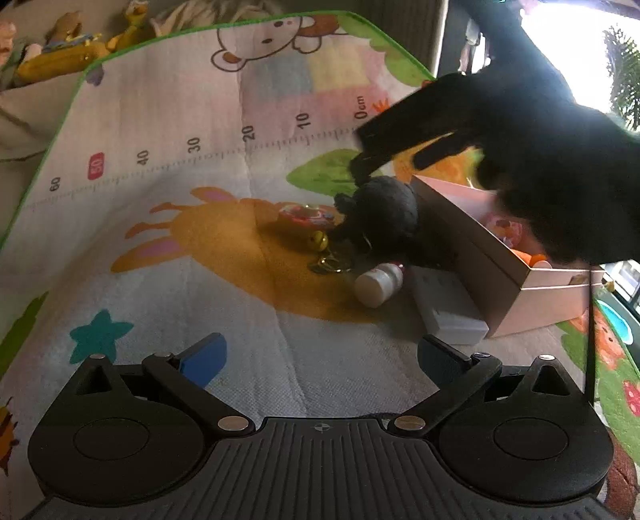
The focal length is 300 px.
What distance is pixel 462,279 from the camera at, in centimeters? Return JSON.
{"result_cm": 24.2}
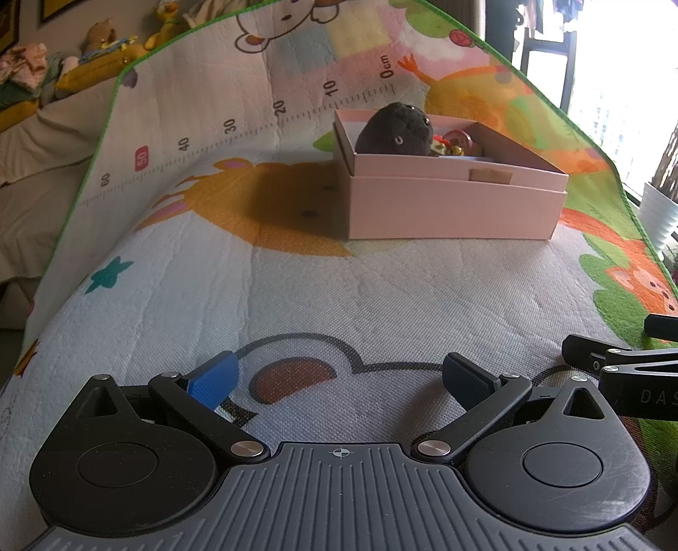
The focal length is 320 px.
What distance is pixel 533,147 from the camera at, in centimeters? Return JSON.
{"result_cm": 40.8}
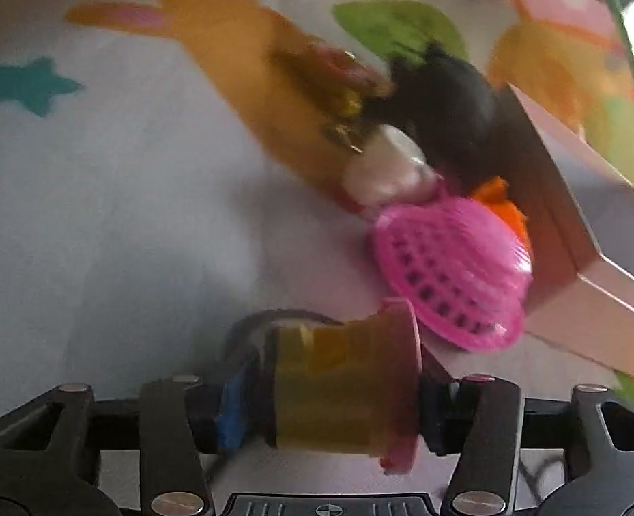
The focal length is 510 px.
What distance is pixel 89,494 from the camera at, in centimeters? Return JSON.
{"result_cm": 6.2}
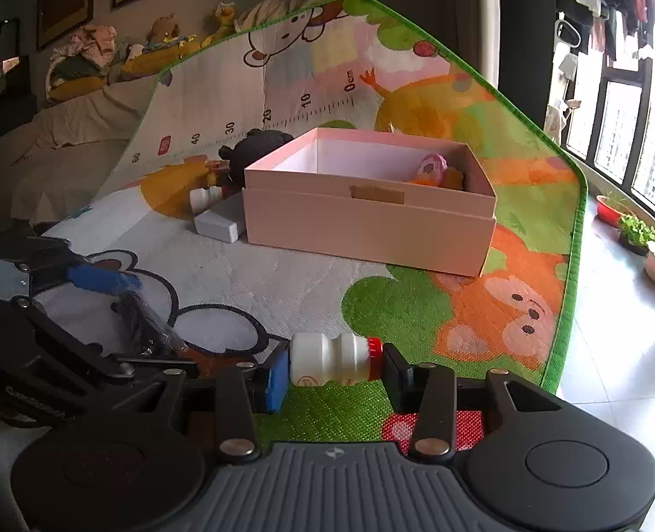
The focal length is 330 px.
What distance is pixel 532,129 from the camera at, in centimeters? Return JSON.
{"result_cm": 40.3}
